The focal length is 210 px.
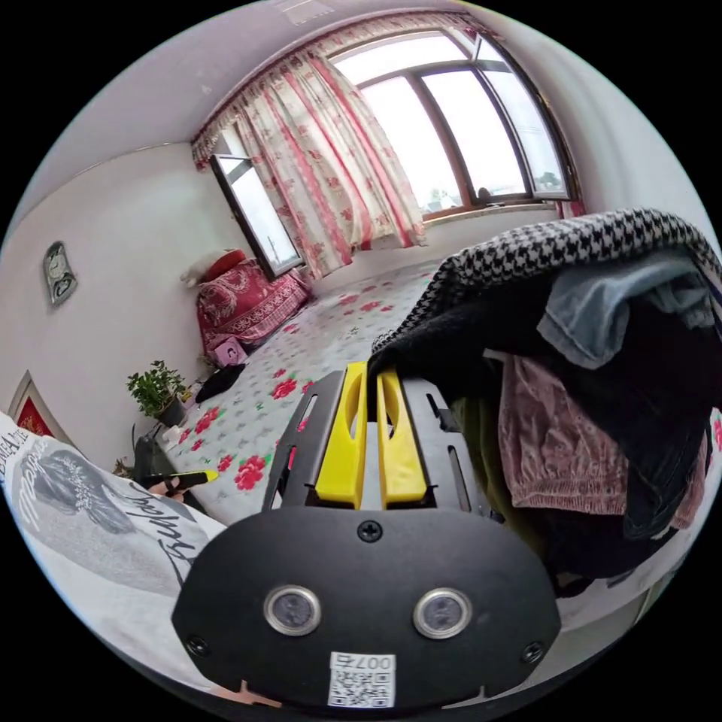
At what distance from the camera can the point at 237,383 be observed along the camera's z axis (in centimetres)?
136.7

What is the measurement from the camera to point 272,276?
200.5 cm

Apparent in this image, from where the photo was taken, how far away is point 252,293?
1.80 metres

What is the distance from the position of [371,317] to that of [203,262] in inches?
74.47

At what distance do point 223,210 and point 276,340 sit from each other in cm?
177.2

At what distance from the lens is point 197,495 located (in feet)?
2.03

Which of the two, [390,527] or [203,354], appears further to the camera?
[203,354]

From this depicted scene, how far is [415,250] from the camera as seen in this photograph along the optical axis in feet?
6.03

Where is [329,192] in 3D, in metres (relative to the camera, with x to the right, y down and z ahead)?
(-0.320, -1.706, 1.617)

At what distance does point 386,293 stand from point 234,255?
62.84 inches

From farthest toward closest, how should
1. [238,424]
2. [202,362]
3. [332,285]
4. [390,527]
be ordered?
[332,285] → [202,362] → [238,424] → [390,527]

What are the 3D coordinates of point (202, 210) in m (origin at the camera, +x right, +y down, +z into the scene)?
(-1.768, -1.739, 1.519)

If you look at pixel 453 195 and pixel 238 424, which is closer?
pixel 238 424

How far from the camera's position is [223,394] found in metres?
1.31

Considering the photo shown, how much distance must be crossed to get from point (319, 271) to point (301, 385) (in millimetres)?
1538

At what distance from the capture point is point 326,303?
2.11 meters

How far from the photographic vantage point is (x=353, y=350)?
109.5 cm

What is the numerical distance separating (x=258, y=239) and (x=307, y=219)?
1.853ft

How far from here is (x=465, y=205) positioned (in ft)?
5.10

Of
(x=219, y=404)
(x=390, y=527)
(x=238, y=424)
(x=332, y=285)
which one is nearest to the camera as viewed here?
(x=390, y=527)

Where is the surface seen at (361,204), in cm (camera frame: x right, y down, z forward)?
(-1.2, -154.9, 163.6)

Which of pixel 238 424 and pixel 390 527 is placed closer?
pixel 390 527

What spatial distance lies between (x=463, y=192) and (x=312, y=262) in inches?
67.00
